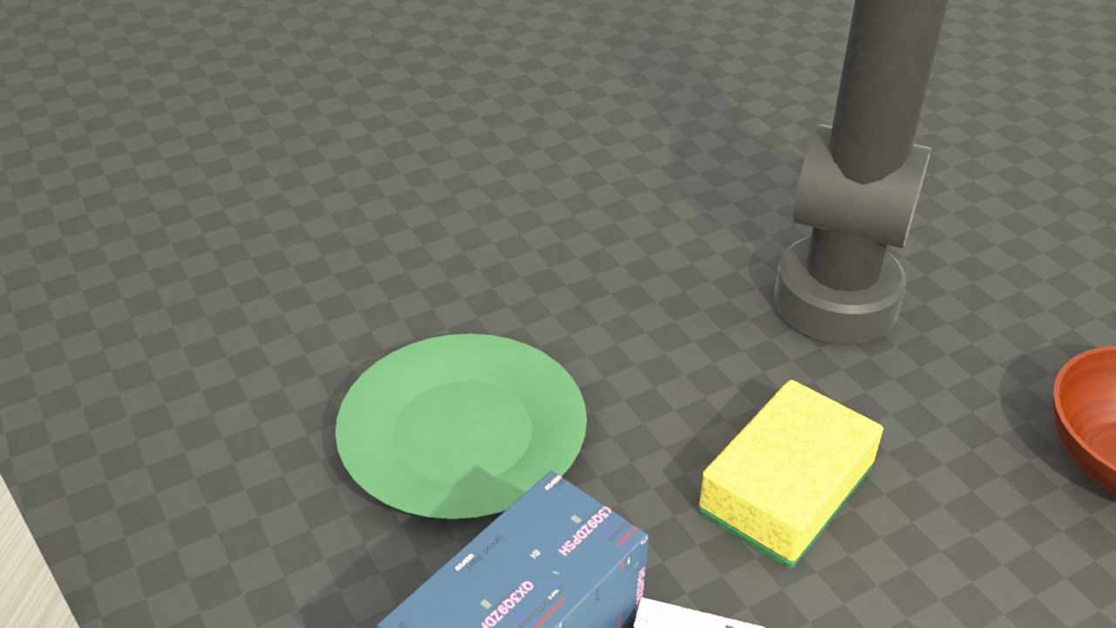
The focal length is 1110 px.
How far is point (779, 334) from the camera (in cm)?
75.1
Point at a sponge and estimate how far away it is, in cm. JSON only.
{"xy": [789, 472], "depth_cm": 61.3}
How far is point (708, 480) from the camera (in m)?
0.61
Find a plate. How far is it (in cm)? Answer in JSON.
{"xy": [459, 425], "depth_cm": 68.4}
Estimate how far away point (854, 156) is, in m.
0.66
